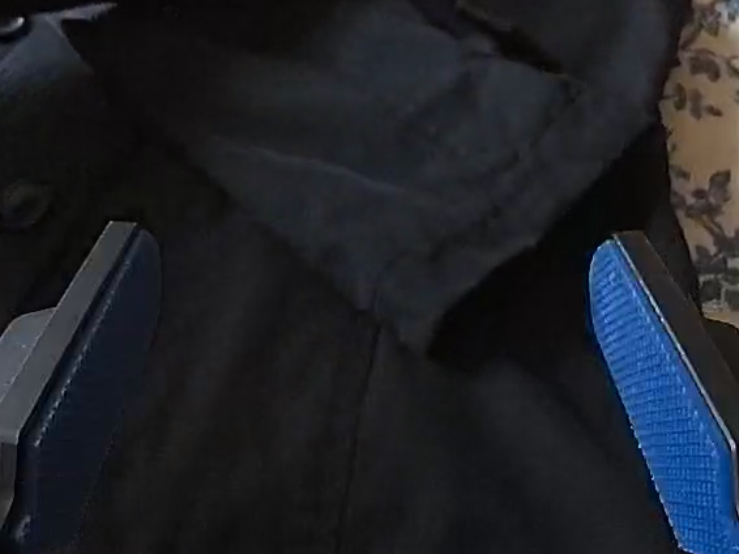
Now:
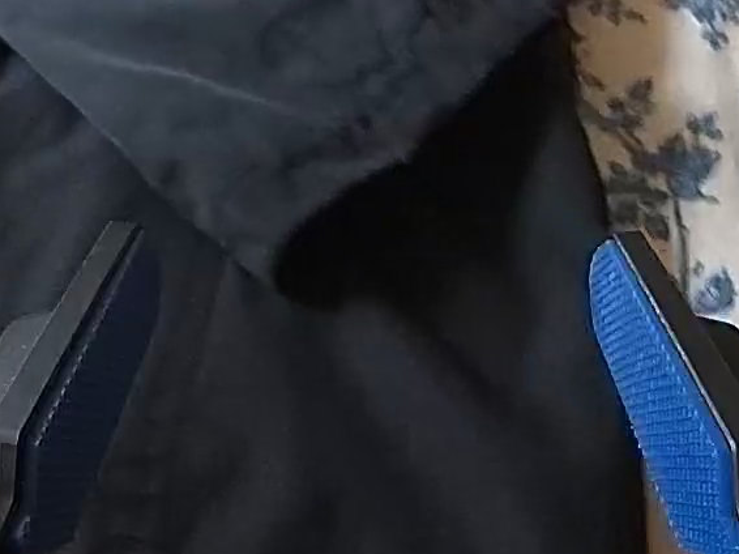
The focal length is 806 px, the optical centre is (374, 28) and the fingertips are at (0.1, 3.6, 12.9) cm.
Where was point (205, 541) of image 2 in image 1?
out of view
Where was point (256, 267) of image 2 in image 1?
[412, 340]
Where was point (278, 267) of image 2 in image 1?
[432, 341]
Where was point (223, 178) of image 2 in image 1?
[378, 262]
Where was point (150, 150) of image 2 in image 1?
[306, 236]
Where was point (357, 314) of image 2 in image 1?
[495, 378]
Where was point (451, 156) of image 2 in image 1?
[567, 239]
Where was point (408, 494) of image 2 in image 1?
[539, 526]
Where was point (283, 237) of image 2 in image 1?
[438, 315]
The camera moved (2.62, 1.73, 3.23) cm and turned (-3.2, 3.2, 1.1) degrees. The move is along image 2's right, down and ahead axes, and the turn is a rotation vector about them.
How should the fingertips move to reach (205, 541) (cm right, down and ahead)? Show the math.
Same point in image 1: out of view, so can't triangulate
Estimated depth ~ 13.6 cm
Right of the camera ~ -3.4 cm
Down from the camera ~ 10.4 cm
Offset = (right, down, depth) - fingertips = (-3.4, 10.4, 13.6) - (0.1, 3.6, 12.9) = (-3.5, 6.8, 0.7) cm
Would closing now pinch that exact spot? no
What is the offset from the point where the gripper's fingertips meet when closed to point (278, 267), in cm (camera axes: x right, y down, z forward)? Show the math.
Same point in image 1: (432, 341)
Lens distortion: large, but it has little effect on this depth
With the camera's turn undone = (432, 341) rotated by (3.2, -3.2, -1.1) degrees = (392, 289)
Shift in x = 392 - 278 = 114 px
Pixels from centre = 392 - 374 = 18 px
Depth = (focal length * move right - pixels from centre * move ahead) / shift = (806 * 2.62 - 18 * 3.23) / 114 = (2111.72 - 58.14) / 114 = 2053.58 / 114 = 18.0 cm
Right of the camera ~ -2.2 cm
Down from the camera ~ 5.5 cm
Offset = (right, down, depth) - fingertips = (-2.2, 5.5, 18.0) - (0.1, 3.6, 12.9) = (-2.3, 1.9, 5.1) cm
Would closing now pinch that exact spot? no
